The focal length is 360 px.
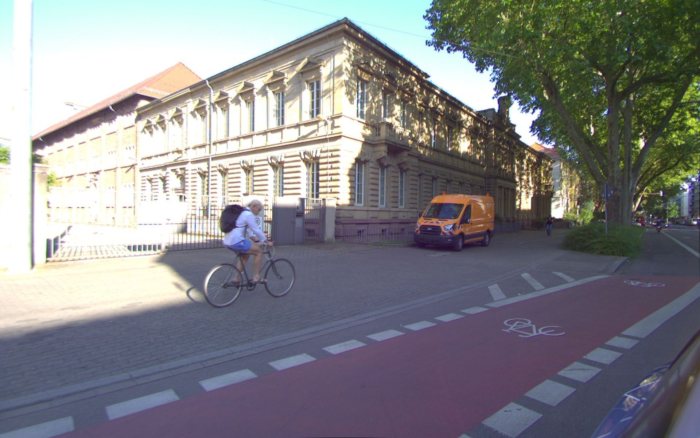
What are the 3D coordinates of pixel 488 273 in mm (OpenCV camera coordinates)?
(3918, 1533, 9884)

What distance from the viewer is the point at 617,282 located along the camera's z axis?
28.4 ft

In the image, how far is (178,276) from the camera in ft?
26.7

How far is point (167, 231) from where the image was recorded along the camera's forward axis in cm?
1173

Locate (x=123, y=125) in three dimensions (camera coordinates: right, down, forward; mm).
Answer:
(-21607, -8398, 35288)

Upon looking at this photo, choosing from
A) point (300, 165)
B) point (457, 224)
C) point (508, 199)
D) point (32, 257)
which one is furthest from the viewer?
point (508, 199)

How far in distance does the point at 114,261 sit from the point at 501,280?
32.8 feet

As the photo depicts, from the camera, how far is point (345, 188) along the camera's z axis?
17.7 m

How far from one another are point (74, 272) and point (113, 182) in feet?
111

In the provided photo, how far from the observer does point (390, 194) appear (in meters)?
21.0

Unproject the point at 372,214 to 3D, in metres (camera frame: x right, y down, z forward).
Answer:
(1.44, -0.03, 19.42)

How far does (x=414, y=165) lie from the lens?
22938 mm

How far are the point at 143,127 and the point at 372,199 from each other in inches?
962

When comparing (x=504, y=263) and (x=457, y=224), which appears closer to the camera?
(x=504, y=263)

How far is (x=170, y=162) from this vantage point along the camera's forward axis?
28387 millimetres

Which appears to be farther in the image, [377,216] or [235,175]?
[235,175]

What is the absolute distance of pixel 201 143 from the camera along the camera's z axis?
84.5ft

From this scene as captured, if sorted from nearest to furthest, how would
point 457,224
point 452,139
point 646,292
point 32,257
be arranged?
point 646,292 → point 32,257 → point 457,224 → point 452,139

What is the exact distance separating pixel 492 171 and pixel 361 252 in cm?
2571

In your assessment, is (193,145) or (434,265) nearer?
(434,265)

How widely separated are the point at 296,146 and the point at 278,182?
293cm

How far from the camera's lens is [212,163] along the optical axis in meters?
24.9

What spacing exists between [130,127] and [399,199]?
27797 mm
